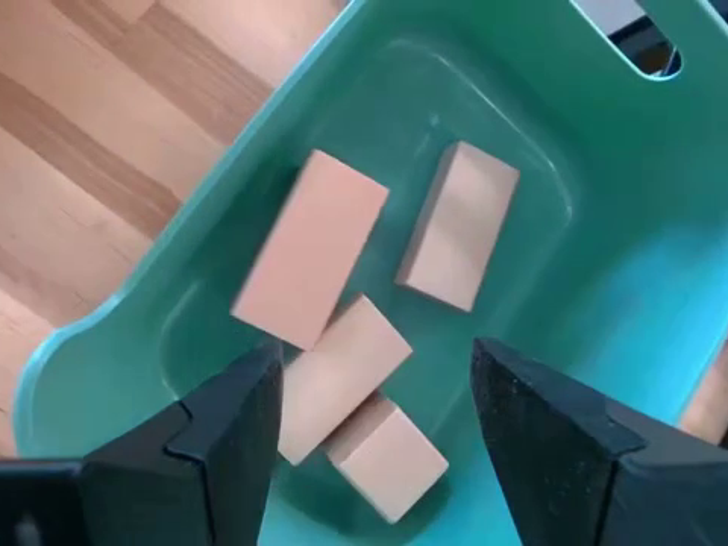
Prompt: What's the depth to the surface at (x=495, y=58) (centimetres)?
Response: It's about 19.9 cm away.

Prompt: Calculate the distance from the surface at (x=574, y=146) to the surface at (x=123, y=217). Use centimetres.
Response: 18.2 cm or so.

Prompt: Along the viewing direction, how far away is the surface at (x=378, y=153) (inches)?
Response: Roughly 7.7 in.

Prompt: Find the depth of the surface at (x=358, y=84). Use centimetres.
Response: It's 19.1 cm away.

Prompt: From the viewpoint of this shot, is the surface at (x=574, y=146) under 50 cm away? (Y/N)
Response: Y

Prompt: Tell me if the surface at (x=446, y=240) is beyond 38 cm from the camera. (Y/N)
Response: N

